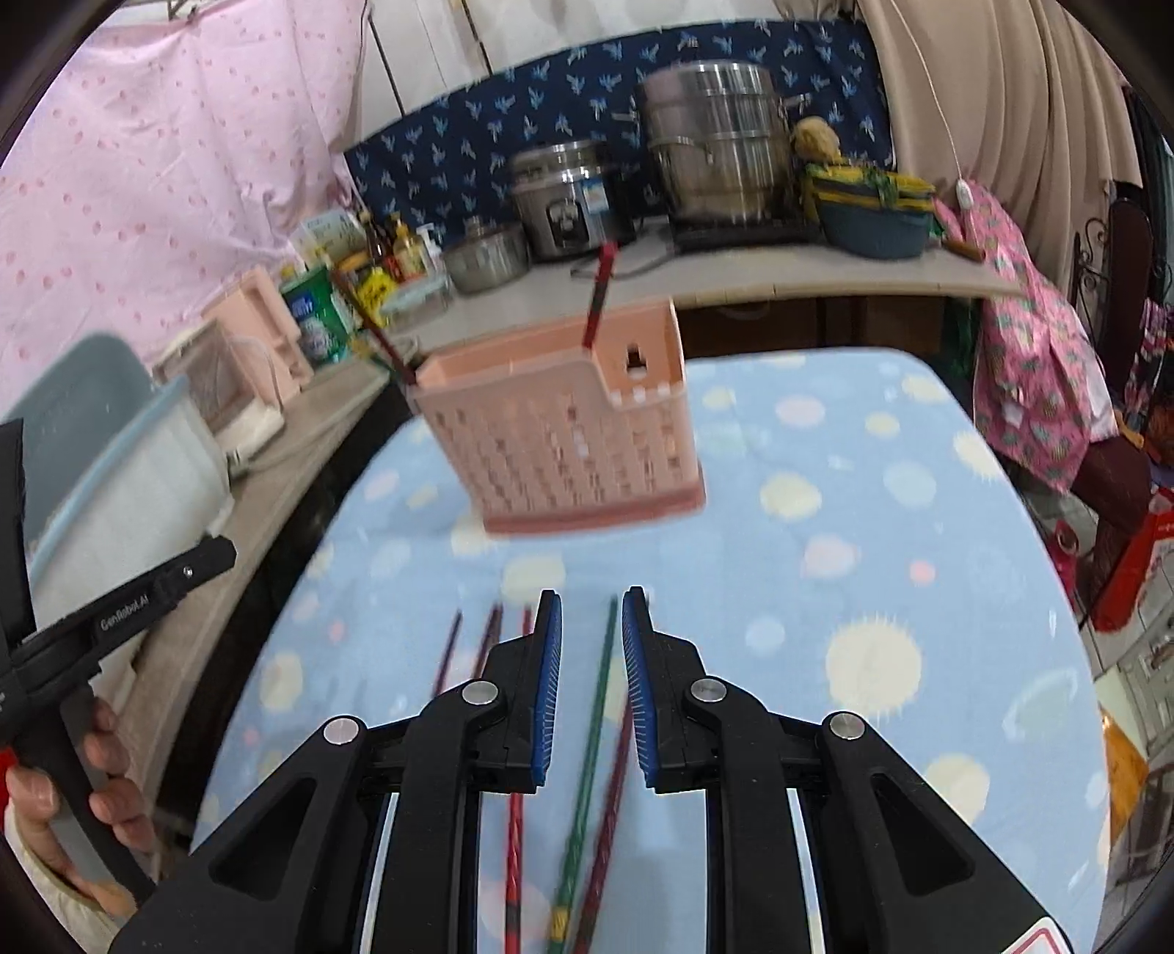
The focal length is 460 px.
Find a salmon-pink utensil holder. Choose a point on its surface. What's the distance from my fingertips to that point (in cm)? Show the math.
Where the fingertips would meet: pixel (594, 619), depth ≈ 12.9 cm
Salmon-pink utensil holder: pixel (556, 435), depth ≈ 30.0 cm
Ahead = object depth - fingertip depth = 30.0 - 12.9 = 17.1 cm
Right of the fingertips ≈ -2.4 cm
Down from the fingertips ≈ -7.5 cm
Total distance = √(ahead² + right² + down²) = √(17.1² + (-2.4)² + (-7.5)²) = 18.8 cm
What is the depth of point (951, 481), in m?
0.278
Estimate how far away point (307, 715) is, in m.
0.284
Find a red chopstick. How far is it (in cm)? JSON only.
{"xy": [601, 289], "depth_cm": 22.4}
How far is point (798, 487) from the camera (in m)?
0.326
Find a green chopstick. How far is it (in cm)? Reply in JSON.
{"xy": [569, 879], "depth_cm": 17.3}
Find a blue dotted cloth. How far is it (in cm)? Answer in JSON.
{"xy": [862, 561], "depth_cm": 26.2}
